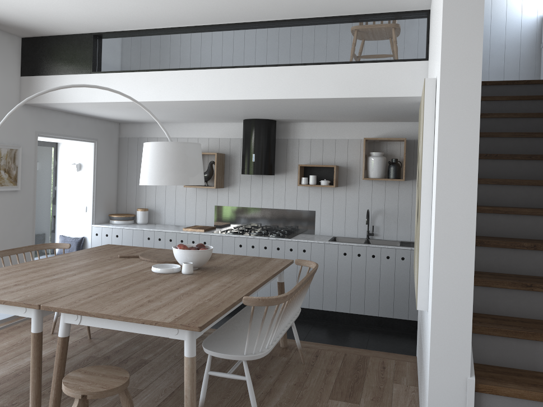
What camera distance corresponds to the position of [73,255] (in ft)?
13.6

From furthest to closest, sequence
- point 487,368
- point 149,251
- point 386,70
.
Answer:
point 149,251 > point 386,70 > point 487,368

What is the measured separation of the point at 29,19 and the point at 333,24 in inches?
109

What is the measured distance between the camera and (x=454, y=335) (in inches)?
92.5

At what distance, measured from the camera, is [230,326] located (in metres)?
3.35

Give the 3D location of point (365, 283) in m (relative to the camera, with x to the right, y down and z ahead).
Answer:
(1.02, 0.87, 5.53)

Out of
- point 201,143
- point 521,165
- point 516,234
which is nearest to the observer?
point 516,234

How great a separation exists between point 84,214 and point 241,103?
301cm

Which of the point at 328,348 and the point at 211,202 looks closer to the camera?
the point at 328,348

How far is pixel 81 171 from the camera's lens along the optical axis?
6.43 meters

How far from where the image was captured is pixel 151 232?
6183 millimetres

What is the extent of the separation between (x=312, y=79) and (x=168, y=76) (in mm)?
1370

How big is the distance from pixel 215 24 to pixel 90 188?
3.07 m

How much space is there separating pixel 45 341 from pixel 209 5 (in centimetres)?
314

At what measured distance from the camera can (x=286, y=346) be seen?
434 centimetres

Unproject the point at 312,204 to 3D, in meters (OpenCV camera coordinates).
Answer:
(0.51, 0.00, 6.21)

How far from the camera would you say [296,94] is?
168 inches

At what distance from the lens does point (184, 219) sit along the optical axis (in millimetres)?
6678

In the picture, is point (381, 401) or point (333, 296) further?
point (333, 296)

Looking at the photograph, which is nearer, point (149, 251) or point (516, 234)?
point (516, 234)

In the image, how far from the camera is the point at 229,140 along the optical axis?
6458mm

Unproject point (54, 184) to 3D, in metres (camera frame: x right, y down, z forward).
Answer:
(-2.91, -0.25, 6.51)

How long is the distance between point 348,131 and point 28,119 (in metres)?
3.67
